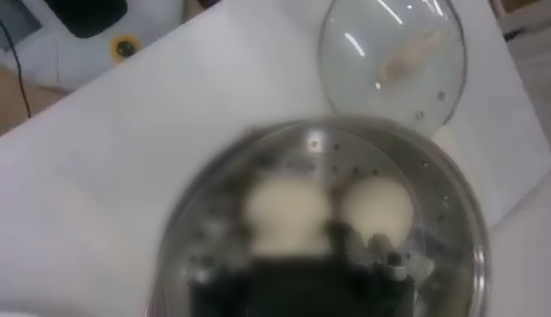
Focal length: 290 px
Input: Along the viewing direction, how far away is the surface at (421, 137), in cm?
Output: 22.7cm
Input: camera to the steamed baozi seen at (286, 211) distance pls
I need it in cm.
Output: 19.5cm
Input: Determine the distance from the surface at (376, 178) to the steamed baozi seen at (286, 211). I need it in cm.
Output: 12.0cm
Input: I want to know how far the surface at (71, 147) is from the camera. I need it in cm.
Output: 35.2cm
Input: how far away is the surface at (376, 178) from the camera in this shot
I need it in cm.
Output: 27.4cm
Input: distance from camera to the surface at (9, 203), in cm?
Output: 33.7cm
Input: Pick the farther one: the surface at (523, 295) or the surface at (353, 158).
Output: The surface at (523, 295)
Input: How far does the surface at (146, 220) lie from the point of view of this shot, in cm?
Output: 38.0cm
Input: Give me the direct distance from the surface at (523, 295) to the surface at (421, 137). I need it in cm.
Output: 39.1cm
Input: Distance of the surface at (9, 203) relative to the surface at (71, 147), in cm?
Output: 9.3cm
